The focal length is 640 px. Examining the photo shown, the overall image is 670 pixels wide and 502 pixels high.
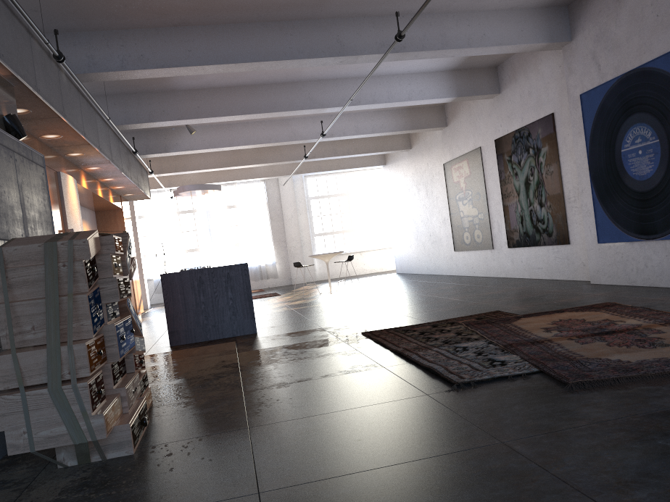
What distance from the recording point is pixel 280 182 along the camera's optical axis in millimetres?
22452

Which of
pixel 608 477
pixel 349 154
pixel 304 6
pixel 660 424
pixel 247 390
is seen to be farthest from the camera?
pixel 349 154

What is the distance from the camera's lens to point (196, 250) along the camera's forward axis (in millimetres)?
22147

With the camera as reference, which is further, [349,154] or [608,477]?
[349,154]

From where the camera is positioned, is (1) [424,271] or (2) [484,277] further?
(1) [424,271]

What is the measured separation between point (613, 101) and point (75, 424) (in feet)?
24.6

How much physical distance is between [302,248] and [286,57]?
47.8 ft

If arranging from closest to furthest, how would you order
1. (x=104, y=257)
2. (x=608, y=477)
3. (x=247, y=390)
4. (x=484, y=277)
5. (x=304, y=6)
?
1. (x=608, y=477)
2. (x=104, y=257)
3. (x=247, y=390)
4. (x=304, y=6)
5. (x=484, y=277)

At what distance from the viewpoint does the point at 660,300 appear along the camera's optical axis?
6.56 meters

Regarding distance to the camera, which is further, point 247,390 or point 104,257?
point 247,390

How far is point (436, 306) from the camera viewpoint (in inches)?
356

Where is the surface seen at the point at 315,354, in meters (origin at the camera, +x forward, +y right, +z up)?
(6.16, -0.18, -1.00)

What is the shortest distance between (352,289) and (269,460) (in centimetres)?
1229

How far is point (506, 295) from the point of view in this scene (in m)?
9.24

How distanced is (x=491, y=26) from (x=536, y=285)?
13.1 ft

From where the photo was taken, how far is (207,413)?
4301 millimetres

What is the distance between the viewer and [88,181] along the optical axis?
10420mm

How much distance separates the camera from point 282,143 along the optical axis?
14.3 meters

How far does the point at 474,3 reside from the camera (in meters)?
8.49

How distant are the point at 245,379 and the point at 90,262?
1972 mm

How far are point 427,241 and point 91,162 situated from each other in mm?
9802

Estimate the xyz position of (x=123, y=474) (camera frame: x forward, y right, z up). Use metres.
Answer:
(3.20, -1.04, -1.11)

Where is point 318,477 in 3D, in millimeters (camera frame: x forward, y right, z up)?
(2757, -69, -979)
